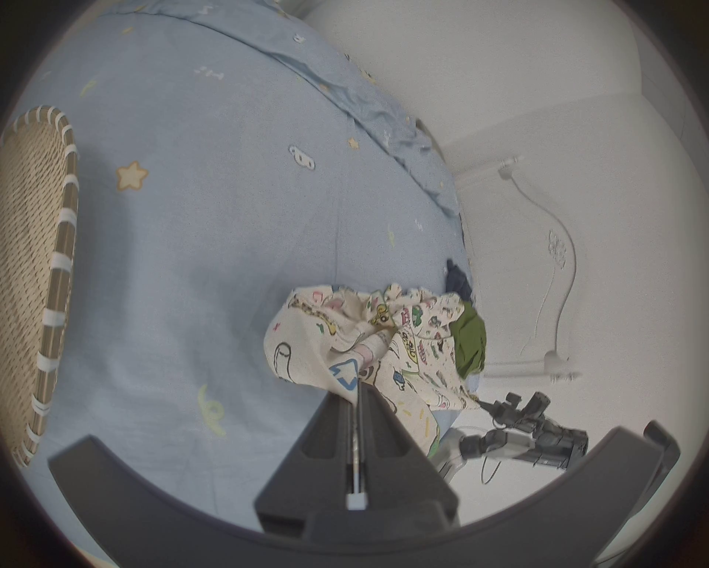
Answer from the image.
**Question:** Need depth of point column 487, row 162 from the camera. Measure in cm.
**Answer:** I'd estimate 108.3 cm.

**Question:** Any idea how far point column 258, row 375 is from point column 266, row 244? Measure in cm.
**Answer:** That's roughly 14.1 cm.

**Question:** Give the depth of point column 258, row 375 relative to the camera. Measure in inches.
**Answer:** 6.7 in.

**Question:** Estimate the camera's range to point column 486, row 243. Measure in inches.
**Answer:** Point column 486, row 243 sits about 41.2 in away.

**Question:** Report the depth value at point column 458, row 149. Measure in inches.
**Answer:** Around 52.3 in.

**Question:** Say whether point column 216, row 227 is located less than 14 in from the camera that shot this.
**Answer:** Yes

